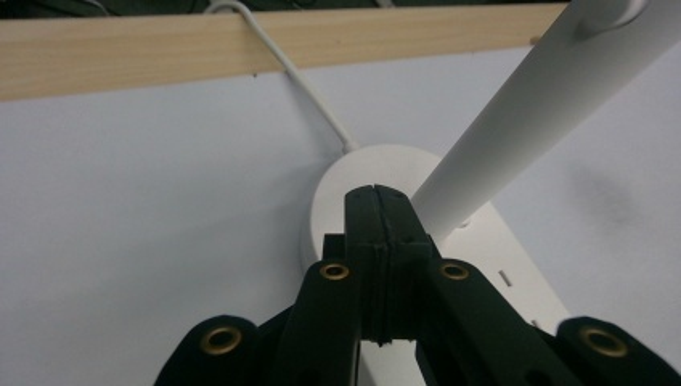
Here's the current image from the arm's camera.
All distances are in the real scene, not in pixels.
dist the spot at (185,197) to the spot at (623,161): 0.327 m
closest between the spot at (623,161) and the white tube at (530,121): the white tube at (530,121)
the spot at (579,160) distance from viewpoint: 0.268 m
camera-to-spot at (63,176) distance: 0.165 m
